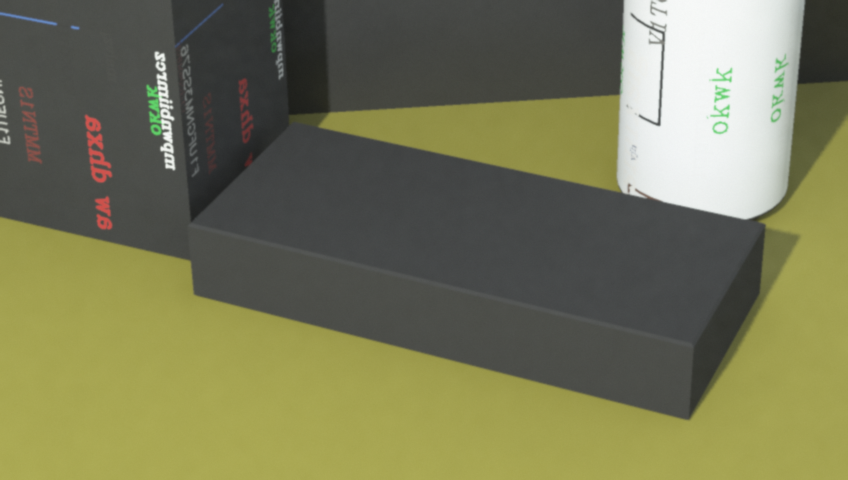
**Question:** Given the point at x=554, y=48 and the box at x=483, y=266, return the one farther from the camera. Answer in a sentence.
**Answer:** The point at x=554, y=48 is deeper.

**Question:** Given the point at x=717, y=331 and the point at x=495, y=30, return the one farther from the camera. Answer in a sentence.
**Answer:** The point at x=495, y=30 is deeper.

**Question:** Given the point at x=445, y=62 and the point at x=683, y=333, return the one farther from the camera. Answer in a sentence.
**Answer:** The point at x=445, y=62 is deeper.

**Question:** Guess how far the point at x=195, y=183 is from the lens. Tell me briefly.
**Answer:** Somewhere near 61.7cm.

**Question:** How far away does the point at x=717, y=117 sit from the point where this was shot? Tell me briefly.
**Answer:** About 61.2cm from the camera.

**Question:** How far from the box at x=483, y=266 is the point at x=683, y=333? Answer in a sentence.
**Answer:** They're about 6.2cm apart.

